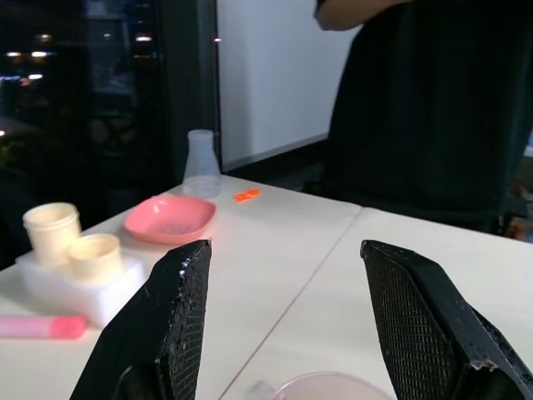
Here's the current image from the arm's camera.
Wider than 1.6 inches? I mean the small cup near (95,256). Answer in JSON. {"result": true}
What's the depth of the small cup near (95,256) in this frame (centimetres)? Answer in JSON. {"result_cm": 43.0}
